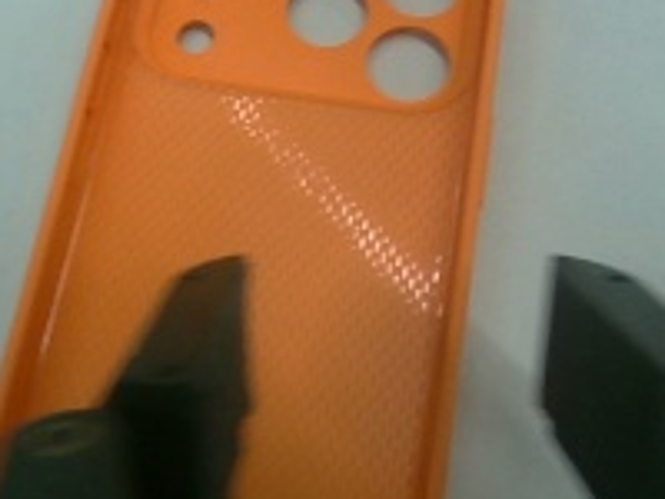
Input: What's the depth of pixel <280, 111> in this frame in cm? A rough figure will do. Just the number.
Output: 14
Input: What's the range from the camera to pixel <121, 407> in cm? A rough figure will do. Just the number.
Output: 7
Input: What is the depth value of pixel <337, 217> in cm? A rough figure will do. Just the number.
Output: 14
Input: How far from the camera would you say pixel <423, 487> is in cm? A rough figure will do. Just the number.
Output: 12
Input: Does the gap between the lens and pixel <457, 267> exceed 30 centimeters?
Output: no
